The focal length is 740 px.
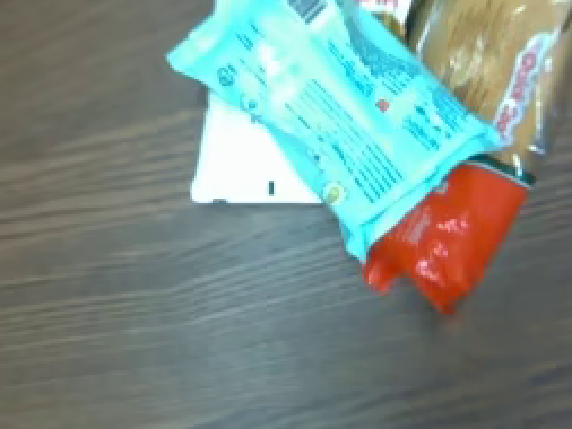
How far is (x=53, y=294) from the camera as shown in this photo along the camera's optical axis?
0.401m

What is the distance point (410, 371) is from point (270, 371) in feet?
0.224

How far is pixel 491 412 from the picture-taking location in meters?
0.379

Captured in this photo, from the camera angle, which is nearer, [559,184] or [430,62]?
[430,62]

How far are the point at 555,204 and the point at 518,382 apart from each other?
86 mm

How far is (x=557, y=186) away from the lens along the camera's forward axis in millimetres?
380

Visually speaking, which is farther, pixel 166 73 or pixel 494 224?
pixel 166 73

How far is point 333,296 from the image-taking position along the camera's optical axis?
387 mm

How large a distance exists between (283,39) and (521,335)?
180 mm

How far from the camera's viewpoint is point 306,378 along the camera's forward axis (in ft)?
1.272

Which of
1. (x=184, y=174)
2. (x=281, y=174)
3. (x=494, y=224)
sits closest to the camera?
(x=494, y=224)

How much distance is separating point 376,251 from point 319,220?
0.056 m

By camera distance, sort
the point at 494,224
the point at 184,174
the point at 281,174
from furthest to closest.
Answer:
1. the point at 184,174
2. the point at 281,174
3. the point at 494,224

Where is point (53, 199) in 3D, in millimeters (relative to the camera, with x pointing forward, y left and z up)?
(402, 132, 8)

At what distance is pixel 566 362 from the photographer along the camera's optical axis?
14.85 inches

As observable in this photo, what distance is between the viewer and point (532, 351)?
0.378 m

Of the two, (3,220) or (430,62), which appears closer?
(430,62)

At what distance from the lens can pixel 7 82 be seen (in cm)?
40.6

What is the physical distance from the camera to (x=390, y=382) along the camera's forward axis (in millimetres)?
384

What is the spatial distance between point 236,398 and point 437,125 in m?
0.174

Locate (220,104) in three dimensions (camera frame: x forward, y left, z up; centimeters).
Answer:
(36.6, 3.3, 5.4)

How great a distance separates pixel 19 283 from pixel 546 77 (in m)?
0.283

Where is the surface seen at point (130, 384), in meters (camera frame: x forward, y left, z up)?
(0.396, 0.086, -0.094)
